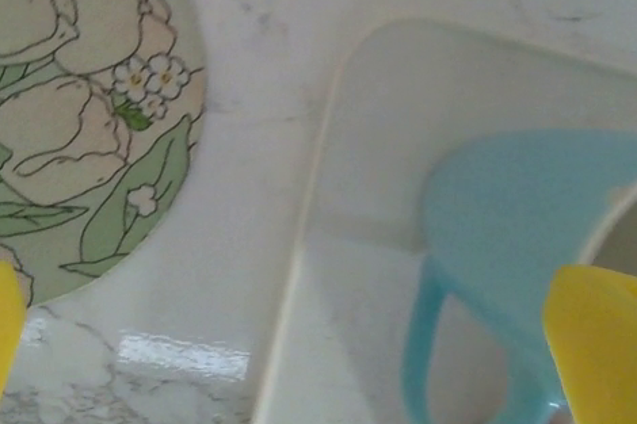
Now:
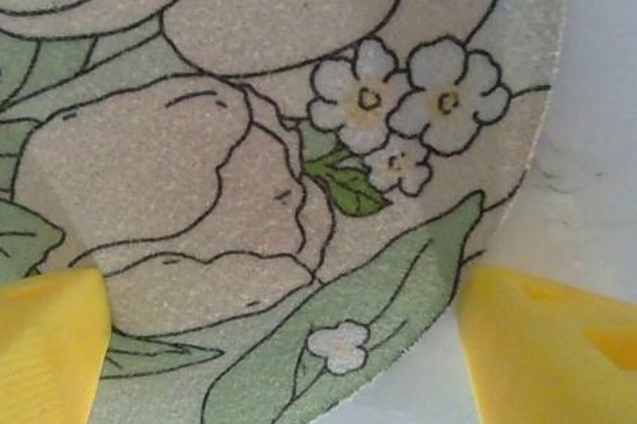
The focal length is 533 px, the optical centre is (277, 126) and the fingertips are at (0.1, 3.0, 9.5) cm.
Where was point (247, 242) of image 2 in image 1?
[94, 148]
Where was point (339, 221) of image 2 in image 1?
[133, 133]
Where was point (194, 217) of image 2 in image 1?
[70, 138]
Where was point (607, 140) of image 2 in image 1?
[234, 87]
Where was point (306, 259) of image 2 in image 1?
[121, 153]
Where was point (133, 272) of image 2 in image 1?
[44, 170]
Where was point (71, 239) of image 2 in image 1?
[15, 155]
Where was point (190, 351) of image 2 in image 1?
[72, 210]
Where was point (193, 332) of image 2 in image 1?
[73, 199]
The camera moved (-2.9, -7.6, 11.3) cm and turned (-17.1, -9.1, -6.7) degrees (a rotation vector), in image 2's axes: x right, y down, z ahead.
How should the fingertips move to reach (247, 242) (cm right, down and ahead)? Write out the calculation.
In image 1: (94, 148)
Lens distortion: small
With the camera's turn undone = (94, 148) rotated by (17.1, 9.1, 6.7) degrees = (188, -29)
Parallax in y = -29 - 242 = -271 px
Pixels from centre = -29 - 126 = -155 px
Depth = (focal length · move down - pixels from centre · move ahead) / parallax = (533 · (-7.6) - (-155) · 11.3) / (-271) = (-4050.8 - (-1751.5)) / (-271) = -2299.3 / (-271) = 8.5 cm
Right of the camera = (x - centre x) · depth / focal length = (247 - 277) · 8.5 / 533 = -0.5 cm
Down from the camera = (y - centre y) · depth / focal length = (242 - 126) · 8.5 / 533 = 1.8 cm
From the fingertips = (right, down, depth) - fingertips = (-0.5, 1.8, 8.5) - (0.1, 3.0, 9.5) = (-0.6, -1.2, -1.0) cm
Would the fingertips close on that exact spot? maybe
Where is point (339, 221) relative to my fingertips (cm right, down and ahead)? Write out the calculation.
In image 1: (133, 133)
Lens distortion: small
With the camera's turn undone = (133, 133) rotated by (17.1, 9.1, 6.7) degrees = (226, -41)
Parallax in y = -41 - 221 = -262 px
Pixels from centre = -41 - 126 = -167 px
Depth = (focal length · move down - pixels from centre · move ahead) / parallax = (533 · (-7.6) - (-167) · 11.3) / (-262) = (-4050.8 - (-1887.1)) / (-262) = -2163.7 / (-262) = 8.3 cm
Right of the camera = (x - centre x) · depth / focal length = (339 - 277) · 8.3 / 533 = 1.0 cm
Down from the camera = (y - centre y) · depth / focal length = (221 - 126) · 8.3 / 533 = 1.5 cm
From the fingertips = (right, down, depth) - fingertips = (1.0, 1.5, 8.3) - (0.1, 3.0, 9.5) = (0.9, -1.5, -1.2) cm
Would the fingertips close on that exact spot? no
